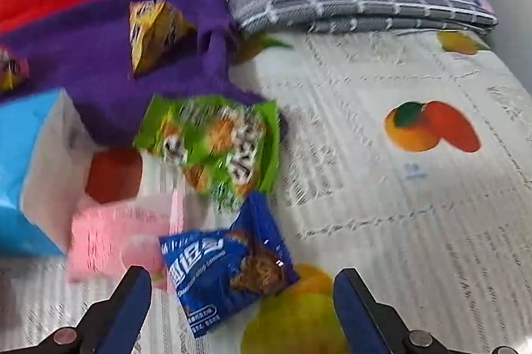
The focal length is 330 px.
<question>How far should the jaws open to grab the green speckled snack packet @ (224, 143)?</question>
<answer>The breadth of the green speckled snack packet @ (224, 143) is about 2.0 inches.</answer>
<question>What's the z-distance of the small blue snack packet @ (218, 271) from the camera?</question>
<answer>From the lens, the small blue snack packet @ (218, 271) is about 5.5 inches away.</answer>
